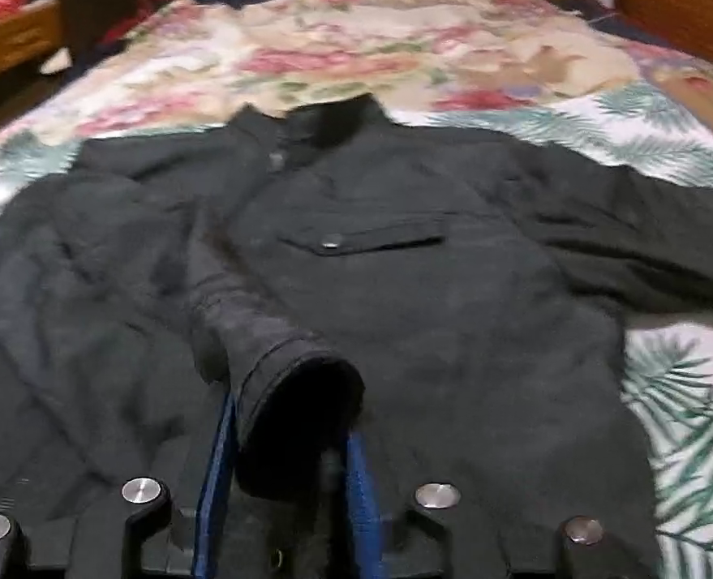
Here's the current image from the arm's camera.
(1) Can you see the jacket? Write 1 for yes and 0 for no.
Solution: 1
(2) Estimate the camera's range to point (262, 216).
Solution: 36 centimeters
